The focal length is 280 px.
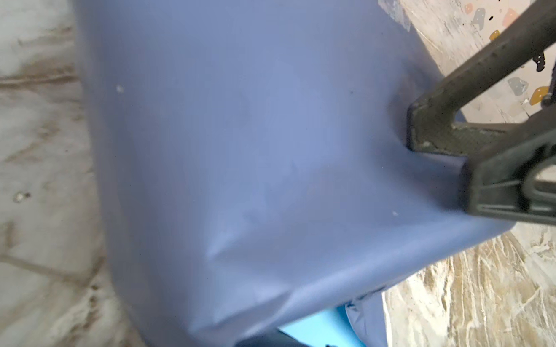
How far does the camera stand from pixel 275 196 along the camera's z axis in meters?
0.058

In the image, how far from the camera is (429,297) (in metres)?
0.176

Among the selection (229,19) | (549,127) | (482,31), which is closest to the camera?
(549,127)

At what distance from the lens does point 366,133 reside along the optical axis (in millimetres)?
84

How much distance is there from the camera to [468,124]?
0.305 feet

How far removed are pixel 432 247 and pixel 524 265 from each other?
29.1cm

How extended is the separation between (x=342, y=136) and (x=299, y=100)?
15mm

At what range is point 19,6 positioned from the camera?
0.137 meters

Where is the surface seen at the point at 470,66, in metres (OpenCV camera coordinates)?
(0.058, -0.030, 0.083)

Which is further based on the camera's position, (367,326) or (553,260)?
(553,260)

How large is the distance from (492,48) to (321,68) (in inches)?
1.99

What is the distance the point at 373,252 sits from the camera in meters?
0.059

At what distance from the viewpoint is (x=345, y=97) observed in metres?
0.088

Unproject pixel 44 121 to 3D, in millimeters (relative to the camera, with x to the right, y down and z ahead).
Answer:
(-88, -18, 119)

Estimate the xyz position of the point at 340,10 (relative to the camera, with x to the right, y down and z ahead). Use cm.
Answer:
(2.4, -5.6, 11.1)

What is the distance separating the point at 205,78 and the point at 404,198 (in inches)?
2.20

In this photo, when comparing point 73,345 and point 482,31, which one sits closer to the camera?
point 73,345

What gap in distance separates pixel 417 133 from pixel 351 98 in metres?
0.025

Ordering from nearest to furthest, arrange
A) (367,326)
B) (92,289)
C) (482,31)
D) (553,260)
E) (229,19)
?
(229,19), (92,289), (367,326), (553,260), (482,31)

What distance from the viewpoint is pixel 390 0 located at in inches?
5.46

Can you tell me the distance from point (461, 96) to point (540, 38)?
24 millimetres

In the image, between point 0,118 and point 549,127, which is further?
point 0,118

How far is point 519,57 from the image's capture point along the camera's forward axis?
0.270 feet
